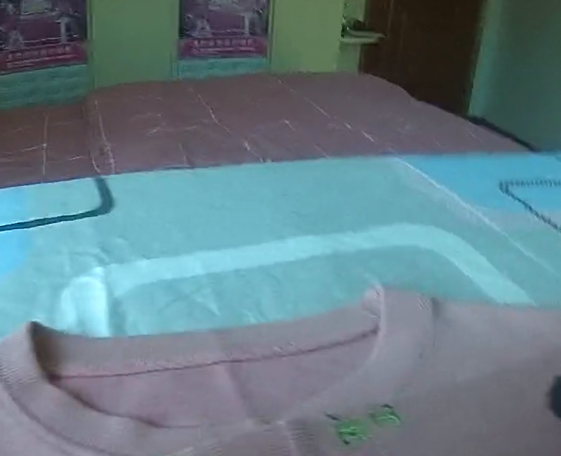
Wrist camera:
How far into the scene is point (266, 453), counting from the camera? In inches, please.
about 7.5 in
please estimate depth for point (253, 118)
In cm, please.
about 143.9 cm
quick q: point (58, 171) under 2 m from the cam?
yes
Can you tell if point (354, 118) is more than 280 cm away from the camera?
no
